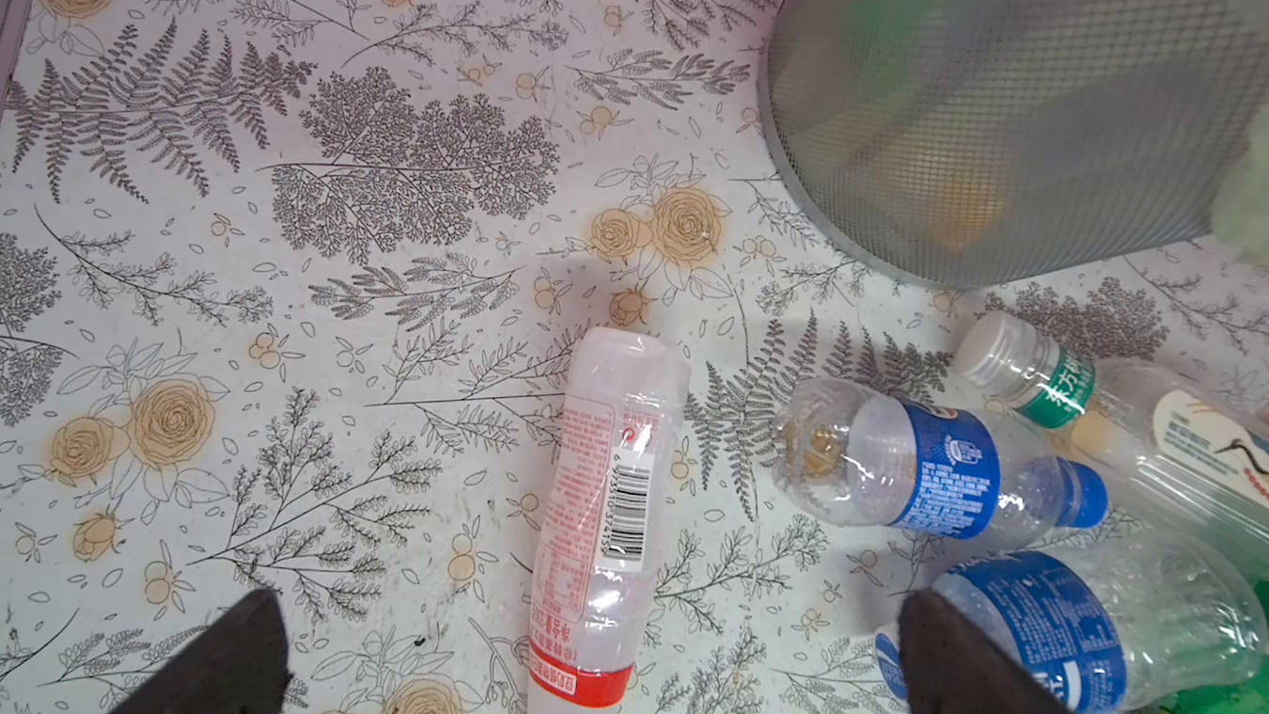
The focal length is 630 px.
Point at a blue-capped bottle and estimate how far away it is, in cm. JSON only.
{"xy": [884, 461], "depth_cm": 27.7}
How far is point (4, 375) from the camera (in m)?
0.307
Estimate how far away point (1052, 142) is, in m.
0.216
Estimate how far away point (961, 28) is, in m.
0.213
